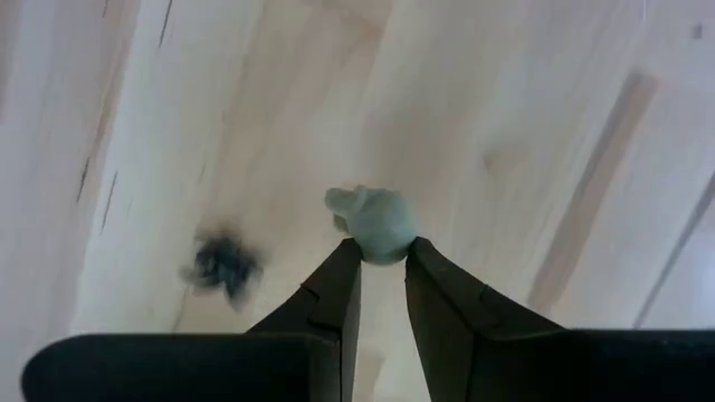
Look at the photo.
What's the actual width across the pale cream-green trinket, in cm? Digits only.
Answer:
2.0
distance camera the pale cream-green trinket
I need it in cm. Digits only.
Answer:
10.4
